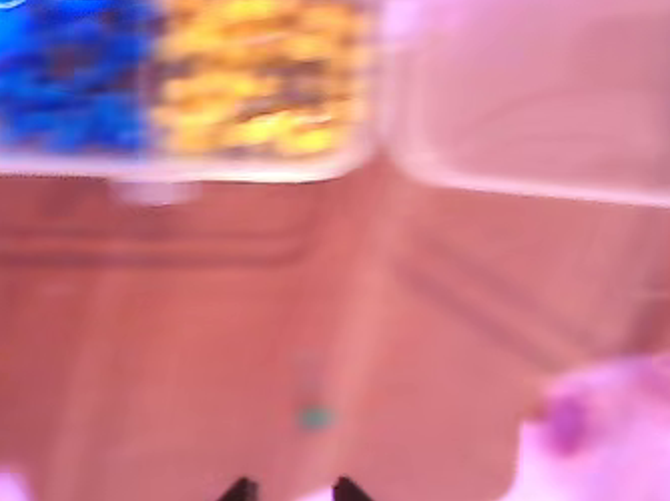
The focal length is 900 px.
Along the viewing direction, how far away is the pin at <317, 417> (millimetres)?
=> 161 millimetres.
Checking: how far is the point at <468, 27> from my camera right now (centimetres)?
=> 15.1 centimetres.
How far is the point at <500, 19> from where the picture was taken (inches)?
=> 6.0 inches.
